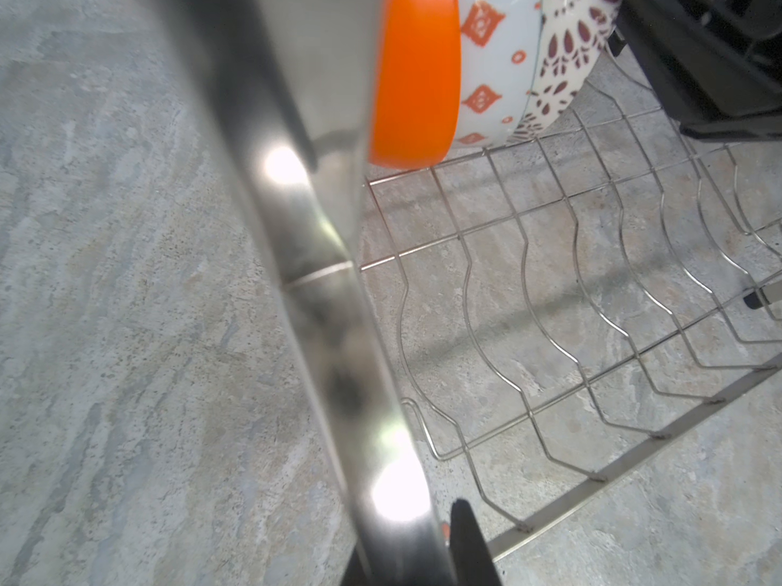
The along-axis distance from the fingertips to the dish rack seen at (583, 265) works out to 17.6 centimetres.
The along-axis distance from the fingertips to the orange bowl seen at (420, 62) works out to 6.6 centimetres.
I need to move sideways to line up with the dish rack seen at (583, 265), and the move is 11.9 centimetres right.
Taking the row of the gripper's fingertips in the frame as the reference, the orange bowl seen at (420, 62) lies above it.
